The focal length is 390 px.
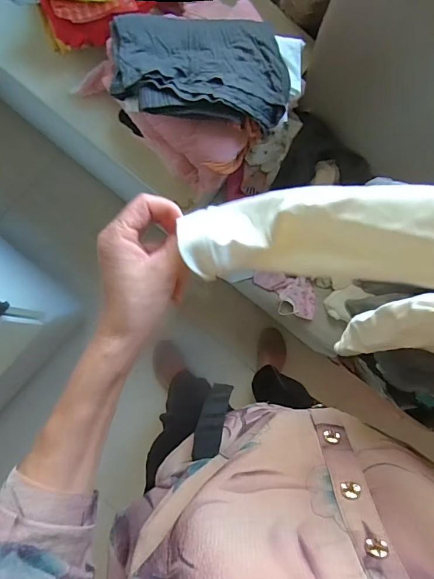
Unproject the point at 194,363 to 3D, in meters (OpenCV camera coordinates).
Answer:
(-0.074, 0.243, 1.296)

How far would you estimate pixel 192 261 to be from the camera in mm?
297

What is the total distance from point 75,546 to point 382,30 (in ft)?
2.969

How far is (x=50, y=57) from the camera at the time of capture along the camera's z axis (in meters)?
0.824

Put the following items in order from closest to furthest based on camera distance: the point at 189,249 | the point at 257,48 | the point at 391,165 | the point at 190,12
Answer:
the point at 189,249
the point at 257,48
the point at 190,12
the point at 391,165

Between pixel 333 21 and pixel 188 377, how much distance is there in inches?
31.17

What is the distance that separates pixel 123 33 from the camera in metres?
0.657

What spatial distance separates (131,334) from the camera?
0.302 m

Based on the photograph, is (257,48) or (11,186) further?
(11,186)

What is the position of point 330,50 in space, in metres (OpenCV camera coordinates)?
(0.244, -0.512, 0.846)

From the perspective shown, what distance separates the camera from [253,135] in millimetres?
685

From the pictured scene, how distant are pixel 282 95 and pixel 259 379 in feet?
2.708

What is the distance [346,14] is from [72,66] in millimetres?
561

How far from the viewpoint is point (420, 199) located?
21.4 cm

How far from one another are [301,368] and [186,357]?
1.215ft

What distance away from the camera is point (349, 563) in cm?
21.0

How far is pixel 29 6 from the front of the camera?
780mm

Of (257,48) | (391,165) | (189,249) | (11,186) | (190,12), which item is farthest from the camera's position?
(11,186)

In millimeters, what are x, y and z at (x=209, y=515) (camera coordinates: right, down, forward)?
(-5, 145, 252)

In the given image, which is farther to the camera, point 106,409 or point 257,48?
point 257,48

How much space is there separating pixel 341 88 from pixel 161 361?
898 millimetres

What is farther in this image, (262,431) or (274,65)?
(274,65)

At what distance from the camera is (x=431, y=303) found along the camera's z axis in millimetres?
273
